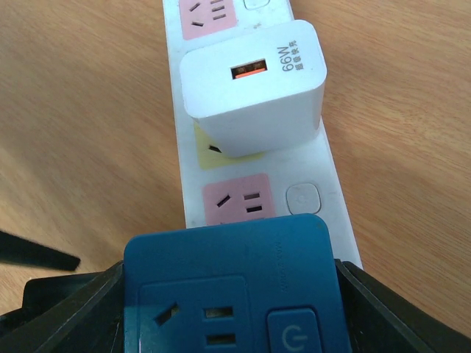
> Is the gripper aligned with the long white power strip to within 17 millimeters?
nope
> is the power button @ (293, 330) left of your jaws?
nope
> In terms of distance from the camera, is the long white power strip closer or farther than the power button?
farther
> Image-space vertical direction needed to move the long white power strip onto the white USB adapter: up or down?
up
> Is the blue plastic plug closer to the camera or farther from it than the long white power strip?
closer
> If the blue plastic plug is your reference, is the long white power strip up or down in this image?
up
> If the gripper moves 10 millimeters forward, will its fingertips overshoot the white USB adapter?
nope
